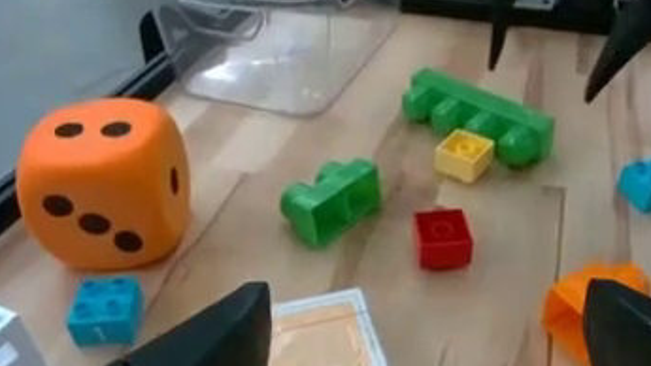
Measured against the green brick at column 444, row 100, the orange die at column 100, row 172 falls to the left in the image.
Looking at the image, the green brick at column 444, row 100 is positioned relative to the orange die in this vertical direction: up.
Carrying the yellow brick at column 467, row 148 to the orange die means a horizontal move to the left in the frame.
